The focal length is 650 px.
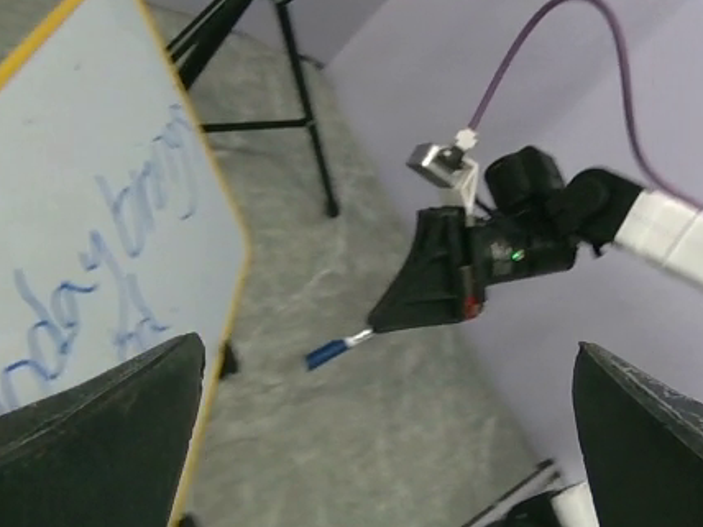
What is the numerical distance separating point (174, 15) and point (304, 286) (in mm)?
408

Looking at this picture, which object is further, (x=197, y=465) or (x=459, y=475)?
(x=459, y=475)

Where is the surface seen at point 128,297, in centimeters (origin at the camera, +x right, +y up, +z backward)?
(-14.2, -2.2, -42.8)

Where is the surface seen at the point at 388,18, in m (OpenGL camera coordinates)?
(0.058, 0.377, -0.995)

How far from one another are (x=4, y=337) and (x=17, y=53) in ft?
0.494

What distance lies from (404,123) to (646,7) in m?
0.370

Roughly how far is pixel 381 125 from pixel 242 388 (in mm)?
554

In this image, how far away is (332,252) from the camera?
78.7cm

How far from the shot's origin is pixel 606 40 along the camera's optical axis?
791 millimetres

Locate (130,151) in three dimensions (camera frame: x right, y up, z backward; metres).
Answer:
(-0.148, 0.075, -0.449)

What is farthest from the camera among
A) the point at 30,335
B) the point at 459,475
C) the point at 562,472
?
the point at 562,472

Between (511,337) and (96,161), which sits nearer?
(96,161)

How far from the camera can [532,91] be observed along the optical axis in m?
0.854

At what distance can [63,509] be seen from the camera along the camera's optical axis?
3.70 inches

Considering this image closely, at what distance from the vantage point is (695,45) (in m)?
0.728

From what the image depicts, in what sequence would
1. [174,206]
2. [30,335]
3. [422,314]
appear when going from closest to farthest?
[30,335], [174,206], [422,314]

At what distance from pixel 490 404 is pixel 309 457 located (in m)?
0.333

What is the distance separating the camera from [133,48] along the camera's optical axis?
47.0 cm

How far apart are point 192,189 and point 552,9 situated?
0.566 meters

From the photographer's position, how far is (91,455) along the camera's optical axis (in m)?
0.101

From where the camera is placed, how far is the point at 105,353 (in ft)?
1.299

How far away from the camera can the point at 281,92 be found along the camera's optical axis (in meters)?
0.920

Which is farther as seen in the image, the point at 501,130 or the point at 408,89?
the point at 408,89
